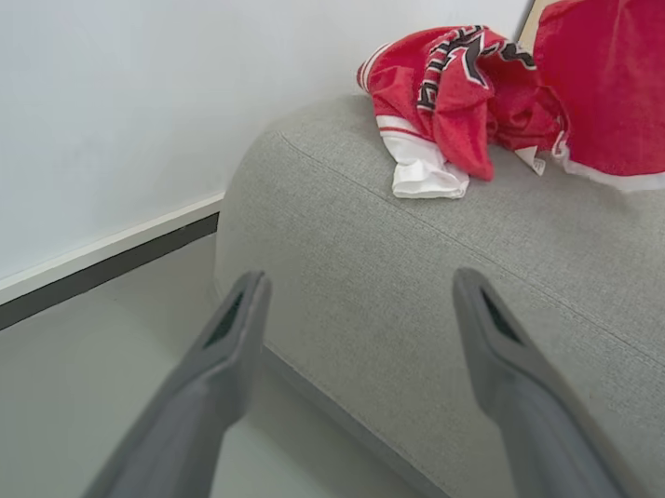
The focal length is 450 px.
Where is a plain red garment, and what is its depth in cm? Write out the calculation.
Position in the image: (448, 79)
Edges: (399, 132), (532, 62)
Span in pixels = √((532 - 399)² + (132 - 62)²) = 150 px
Physical span ≈ 12.4 cm
Distance from the camera = focal length × physical span / span in pixels = 450 × 12.4 / 150 = 37.2 cm
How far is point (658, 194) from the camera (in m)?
0.42
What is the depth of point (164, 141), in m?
0.62
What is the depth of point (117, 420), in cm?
50.6
